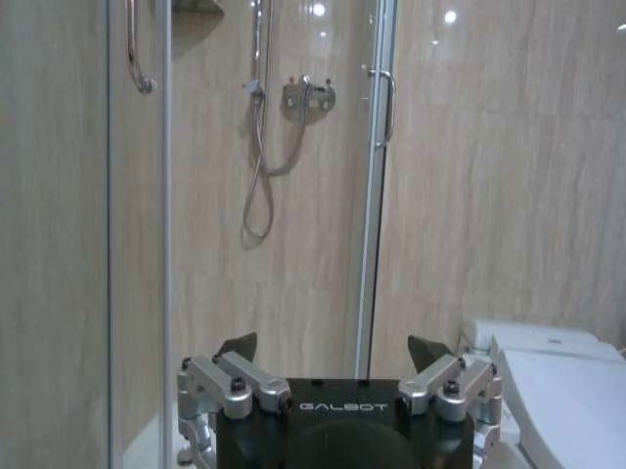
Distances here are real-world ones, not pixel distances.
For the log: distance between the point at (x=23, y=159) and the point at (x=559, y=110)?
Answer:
1.69 meters
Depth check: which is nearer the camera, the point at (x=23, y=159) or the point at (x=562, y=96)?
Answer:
the point at (x=23, y=159)
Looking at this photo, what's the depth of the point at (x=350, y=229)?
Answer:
1.28 meters
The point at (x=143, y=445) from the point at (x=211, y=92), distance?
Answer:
1.06 meters
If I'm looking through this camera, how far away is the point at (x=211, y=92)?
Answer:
1.29 meters
